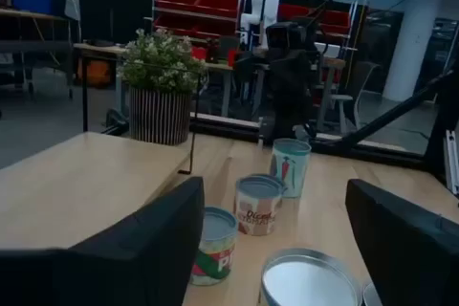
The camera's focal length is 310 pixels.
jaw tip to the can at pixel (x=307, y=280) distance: 0.14 meters
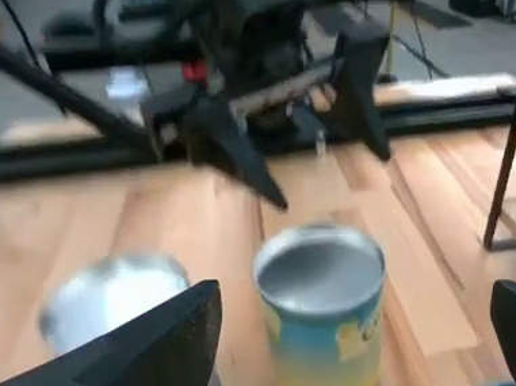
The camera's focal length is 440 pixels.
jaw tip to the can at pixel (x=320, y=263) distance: 0.12 meters
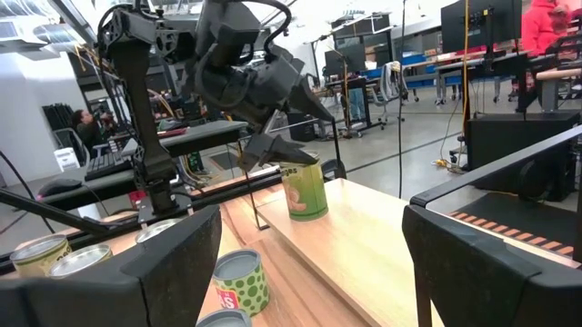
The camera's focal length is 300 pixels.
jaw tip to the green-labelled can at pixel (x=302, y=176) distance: 0.35 meters
